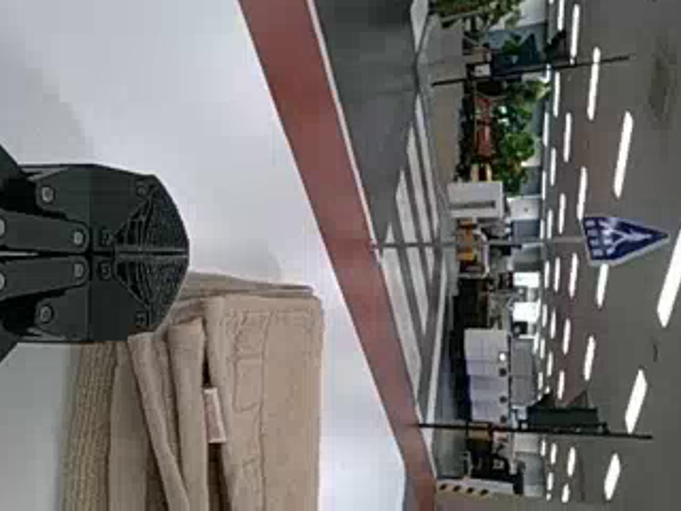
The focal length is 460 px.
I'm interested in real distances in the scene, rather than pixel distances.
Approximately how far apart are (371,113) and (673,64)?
329.0 centimetres

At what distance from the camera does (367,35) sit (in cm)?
395.1

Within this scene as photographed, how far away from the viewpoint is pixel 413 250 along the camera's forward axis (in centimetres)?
560.3

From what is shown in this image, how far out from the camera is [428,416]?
6299 mm

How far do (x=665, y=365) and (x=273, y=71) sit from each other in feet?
17.878

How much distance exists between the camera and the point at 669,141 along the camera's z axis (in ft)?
15.891

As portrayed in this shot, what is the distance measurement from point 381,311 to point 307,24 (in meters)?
2.382

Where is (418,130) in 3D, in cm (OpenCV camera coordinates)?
(104.6, -168.1, 621.2)

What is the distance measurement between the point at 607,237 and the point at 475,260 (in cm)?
656.6

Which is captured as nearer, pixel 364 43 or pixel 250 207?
pixel 250 207

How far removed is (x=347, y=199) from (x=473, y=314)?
7.042 meters

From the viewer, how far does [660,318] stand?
5.149 m

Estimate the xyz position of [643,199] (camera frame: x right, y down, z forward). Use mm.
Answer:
(3805, -709, 5735)

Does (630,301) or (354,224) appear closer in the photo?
(354,224)

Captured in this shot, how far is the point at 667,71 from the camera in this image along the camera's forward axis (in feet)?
15.843

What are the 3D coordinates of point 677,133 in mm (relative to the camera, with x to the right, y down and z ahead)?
(3420, -1243, 4622)

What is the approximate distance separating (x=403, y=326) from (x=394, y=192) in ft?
4.642

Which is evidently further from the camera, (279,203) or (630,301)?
(630,301)

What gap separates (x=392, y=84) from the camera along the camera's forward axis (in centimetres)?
490.4

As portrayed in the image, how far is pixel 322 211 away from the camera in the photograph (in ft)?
9.051

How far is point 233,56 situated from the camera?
337 millimetres

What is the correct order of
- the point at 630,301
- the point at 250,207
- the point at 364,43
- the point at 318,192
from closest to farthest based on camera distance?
the point at 250,207 < the point at 318,192 < the point at 364,43 < the point at 630,301

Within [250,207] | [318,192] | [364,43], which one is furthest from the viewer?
[364,43]
